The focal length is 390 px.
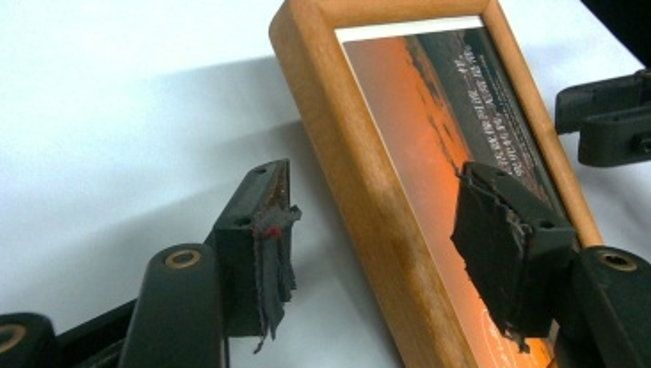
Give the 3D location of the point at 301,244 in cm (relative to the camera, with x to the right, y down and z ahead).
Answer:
(-0.9, 2.3, 15.0)

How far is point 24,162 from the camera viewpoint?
0.412 ft

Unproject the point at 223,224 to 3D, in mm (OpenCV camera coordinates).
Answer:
(-20, 8, 76)

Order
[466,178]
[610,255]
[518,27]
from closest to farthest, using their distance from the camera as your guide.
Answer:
1. [610,255]
2. [466,178]
3. [518,27]

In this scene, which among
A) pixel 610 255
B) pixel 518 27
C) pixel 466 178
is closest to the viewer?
pixel 610 255

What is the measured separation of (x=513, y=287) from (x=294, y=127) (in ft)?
0.399

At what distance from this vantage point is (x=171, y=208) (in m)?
0.137

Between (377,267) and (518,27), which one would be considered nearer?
(377,267)

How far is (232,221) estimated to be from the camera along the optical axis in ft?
0.253

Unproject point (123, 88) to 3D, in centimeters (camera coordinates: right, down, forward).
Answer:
(-7.8, -3.7, 15.2)

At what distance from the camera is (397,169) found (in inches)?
5.08

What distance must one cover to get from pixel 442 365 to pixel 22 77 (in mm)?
171

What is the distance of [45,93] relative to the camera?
13.9 centimetres

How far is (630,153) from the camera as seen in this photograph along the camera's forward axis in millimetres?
163

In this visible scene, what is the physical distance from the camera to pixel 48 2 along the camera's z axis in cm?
15.7

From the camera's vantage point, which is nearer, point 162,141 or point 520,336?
point 520,336

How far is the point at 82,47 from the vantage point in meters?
0.153

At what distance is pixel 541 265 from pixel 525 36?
0.313 metres

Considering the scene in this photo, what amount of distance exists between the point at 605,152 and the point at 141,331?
187 millimetres

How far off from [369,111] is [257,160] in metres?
0.056

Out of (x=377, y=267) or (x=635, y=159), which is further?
(x=635, y=159)

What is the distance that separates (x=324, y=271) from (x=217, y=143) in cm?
6.6

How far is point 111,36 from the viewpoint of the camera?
0.161 metres
